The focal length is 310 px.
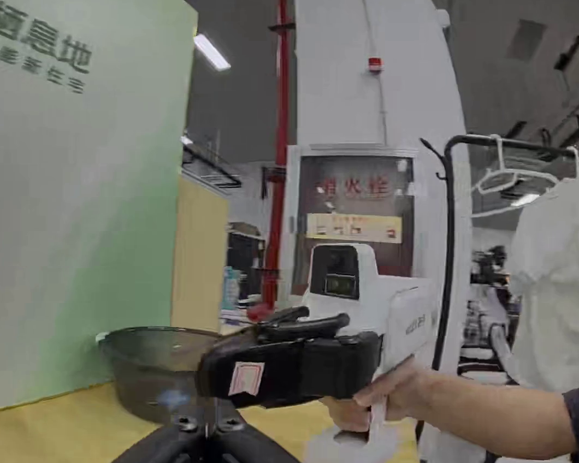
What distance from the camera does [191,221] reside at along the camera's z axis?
3.491 feet

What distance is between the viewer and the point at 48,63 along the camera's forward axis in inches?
19.52

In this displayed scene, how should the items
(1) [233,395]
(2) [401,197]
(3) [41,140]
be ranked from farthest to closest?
(2) [401,197]
(3) [41,140]
(1) [233,395]

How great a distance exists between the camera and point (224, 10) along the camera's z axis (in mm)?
3738

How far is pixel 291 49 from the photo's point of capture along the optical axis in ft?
7.012

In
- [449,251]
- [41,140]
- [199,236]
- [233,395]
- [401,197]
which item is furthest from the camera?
[401,197]

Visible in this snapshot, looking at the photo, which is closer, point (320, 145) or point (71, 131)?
point (71, 131)

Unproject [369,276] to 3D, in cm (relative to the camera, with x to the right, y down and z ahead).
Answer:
(6.1, 3.2, 23.2)

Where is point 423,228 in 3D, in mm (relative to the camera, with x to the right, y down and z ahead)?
(622, -26, 1388)

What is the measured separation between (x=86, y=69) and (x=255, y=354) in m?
0.806

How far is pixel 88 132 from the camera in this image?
0.622m

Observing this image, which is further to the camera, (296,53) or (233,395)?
(296,53)

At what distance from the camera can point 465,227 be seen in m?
1.552

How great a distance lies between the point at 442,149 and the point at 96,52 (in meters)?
1.676

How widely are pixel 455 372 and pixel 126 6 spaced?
2.114m

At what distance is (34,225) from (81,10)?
0.600 meters

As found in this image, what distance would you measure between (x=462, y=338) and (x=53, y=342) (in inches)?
69.97

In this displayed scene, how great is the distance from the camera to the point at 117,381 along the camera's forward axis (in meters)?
0.545

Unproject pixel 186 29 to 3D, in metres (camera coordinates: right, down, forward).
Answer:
(-0.340, -0.800, 1.010)

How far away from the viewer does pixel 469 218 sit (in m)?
1.554

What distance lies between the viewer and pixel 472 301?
3.764 meters

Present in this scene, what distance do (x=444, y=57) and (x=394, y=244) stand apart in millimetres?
1315
